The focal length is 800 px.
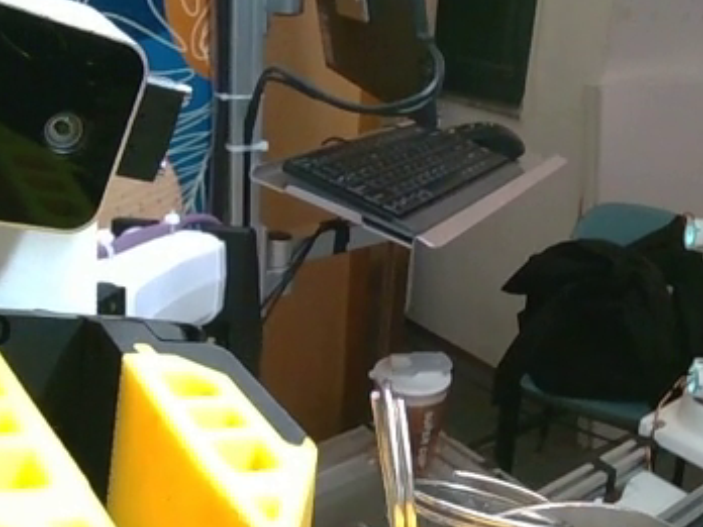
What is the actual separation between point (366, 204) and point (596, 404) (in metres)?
1.337

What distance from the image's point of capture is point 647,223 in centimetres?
211.1

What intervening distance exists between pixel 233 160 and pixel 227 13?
130 millimetres

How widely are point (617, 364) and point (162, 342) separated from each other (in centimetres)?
175.9

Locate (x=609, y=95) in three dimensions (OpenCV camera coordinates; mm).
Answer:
(759, -493, 2308)

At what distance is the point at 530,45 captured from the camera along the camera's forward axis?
8.073 ft

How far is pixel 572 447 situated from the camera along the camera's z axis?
7.302 feet

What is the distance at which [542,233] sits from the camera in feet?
8.256

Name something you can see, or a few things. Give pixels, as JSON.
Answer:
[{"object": "keyring", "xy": [396, 479]}]

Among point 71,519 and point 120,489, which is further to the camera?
point 120,489

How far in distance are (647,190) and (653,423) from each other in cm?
169.2

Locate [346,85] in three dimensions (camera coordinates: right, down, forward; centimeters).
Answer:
(-0.6, -23.9, 108.2)

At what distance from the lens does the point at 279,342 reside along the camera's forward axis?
1.149 metres

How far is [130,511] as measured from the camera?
0.488ft

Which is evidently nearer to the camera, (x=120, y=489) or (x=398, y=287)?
(x=120, y=489)

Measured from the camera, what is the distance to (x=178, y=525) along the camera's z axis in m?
0.135

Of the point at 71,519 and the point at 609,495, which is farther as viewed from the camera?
the point at 609,495

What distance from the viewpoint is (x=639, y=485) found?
95.3 cm
